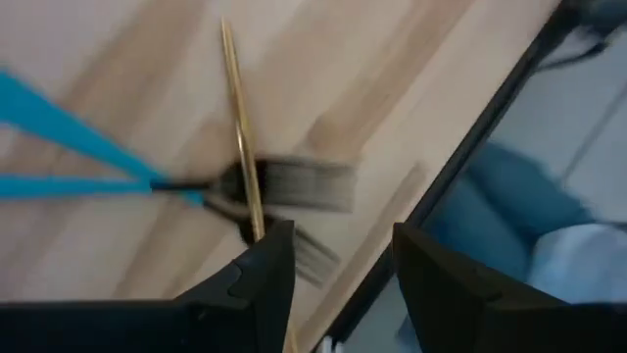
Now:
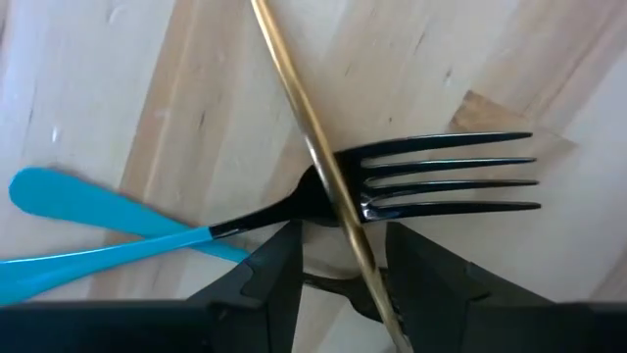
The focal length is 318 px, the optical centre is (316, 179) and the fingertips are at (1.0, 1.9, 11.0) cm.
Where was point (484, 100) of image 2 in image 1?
[326, 122]
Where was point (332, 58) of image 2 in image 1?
[254, 72]
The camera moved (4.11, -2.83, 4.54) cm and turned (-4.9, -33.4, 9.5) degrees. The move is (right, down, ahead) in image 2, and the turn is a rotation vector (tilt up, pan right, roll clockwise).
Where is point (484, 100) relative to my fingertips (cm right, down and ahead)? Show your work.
In image 1: (326, 122)
Lens distortion: small
With the camera's turn undone = (326, 122) rotated by (4.9, 33.4, -9.5) degrees = (526, 58)
Parallax in x = 526 - 484 = 42 px
Pixels from centre = 526 - 316 = 210 px
Depth = (focal length * move right - pixels from centre * move ahead) / parallax = (318 * 4.11 - 210 * 4.54) / 42 = (1306.98 - 953.4) / 42 = 353.58 / 42 = 8.4 cm
Right of the camera = (x - centre x) * depth / focal length = (484 - 316) * 8.4 / 318 = 4.4 cm
Down from the camera = (y - centre y) * depth / focal length = (100 - 179) * 8.4 / 318 = -2.1 cm
Offset = (right, down, depth) - fingertips = (4.4, -2.1, 8.4) - (1.0, 1.9, 11.0) = (3.4, -4.0, -2.6) cm
Would closing now pinch that exact spot? no
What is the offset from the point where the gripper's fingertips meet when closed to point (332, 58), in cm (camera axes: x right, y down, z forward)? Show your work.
In image 1: (254, 72)
Lens distortion: small
With the camera's turn undone = (254, 72) rotated by (4.9, 33.4, -9.5) degrees = (425, 31)
Parallax in x = 425 - 332 = 93 px
Pixels from centre = 425 - 316 = 109 px
Depth = (focal length * move right - pixels from centre * move ahead) / parallax = (318 * 4.11 - 109 * 4.54) / 93 = (1306.98 - 494.86) / 93 = 812.12 / 93 = 8.7 cm
Right of the camera = (x - centre x) * depth / focal length = (332 - 316) * 8.7 / 318 = 0.4 cm
Down from the camera = (y - centre y) * depth / focal length = (58 - 179) * 8.7 / 318 = -3.3 cm
Offset = (right, down, depth) - fingertips = (0.4, -3.3, 8.7) - (1.0, 1.9, 11.0) = (-0.6, -5.2, -2.3) cm
Would closing now pinch that exact spot? no
